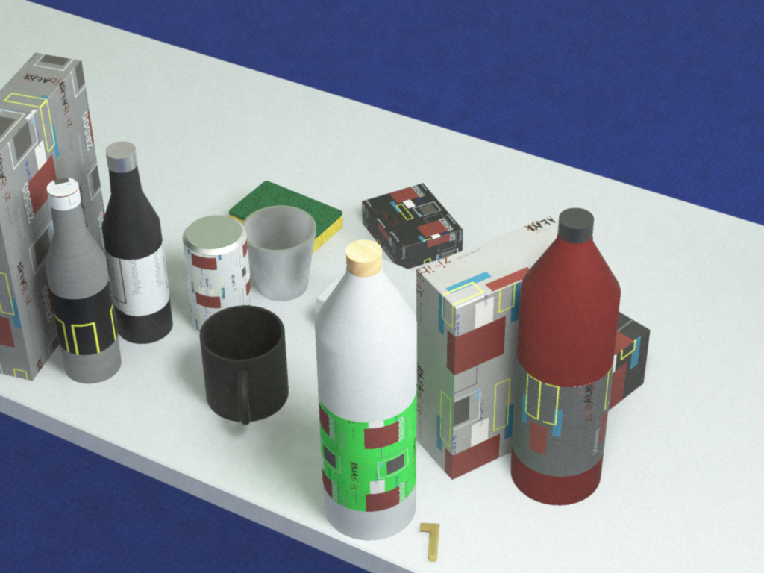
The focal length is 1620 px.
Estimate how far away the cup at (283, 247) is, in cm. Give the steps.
True size ≈ 10.4 cm
Edge pixels: (276, 206), (292, 299)
Apparent size = √((292 − 276)² + (299 − 206)²) = 94 px
Depth = focal length × true size ÷ apparent size = 1620 × 10.4 ÷ 94 = 179.2 cm
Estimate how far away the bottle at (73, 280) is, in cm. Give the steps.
True size ≈ 5.8 cm
Edge pixels: (49, 285), (108, 275)
Apparent size = √((108 − 49)² + (285 − 275)²) = 60 px
Depth = focal length × true size ÷ apparent size = 1620 × 5.8 ÷ 60 = 156.6 cm
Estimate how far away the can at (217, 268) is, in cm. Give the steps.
True size ≈ 9.7 cm
Edge pixels: (212, 216), (222, 308)
Apparent size = √((222 − 212)² + (308 − 216)²) = 93 px
Depth = focal length × true size ÷ apparent size = 1620 × 9.7 ÷ 93 = 169.0 cm
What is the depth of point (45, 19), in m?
2.250
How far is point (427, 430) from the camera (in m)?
1.579
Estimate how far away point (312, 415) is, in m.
1.643
